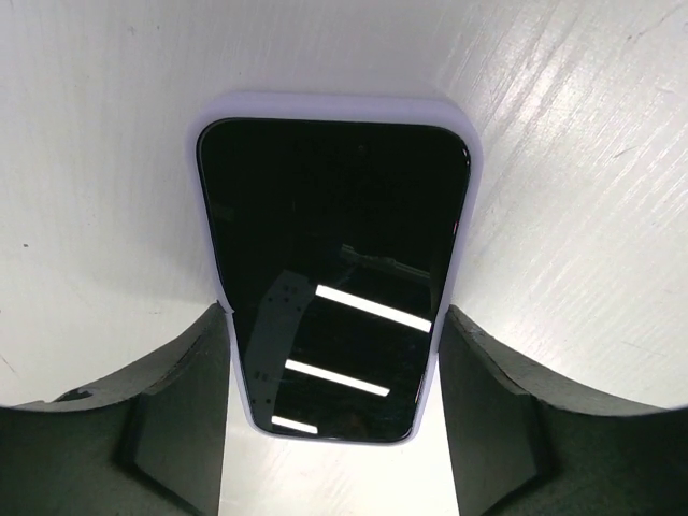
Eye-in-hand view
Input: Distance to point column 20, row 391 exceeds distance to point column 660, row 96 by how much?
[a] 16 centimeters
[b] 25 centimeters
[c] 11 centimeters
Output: c
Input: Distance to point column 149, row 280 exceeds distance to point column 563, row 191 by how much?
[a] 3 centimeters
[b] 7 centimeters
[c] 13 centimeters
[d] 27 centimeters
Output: a
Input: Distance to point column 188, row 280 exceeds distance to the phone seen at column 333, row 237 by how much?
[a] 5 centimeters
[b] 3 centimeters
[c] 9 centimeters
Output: b
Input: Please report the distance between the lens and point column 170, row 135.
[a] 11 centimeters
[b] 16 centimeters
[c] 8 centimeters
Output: a
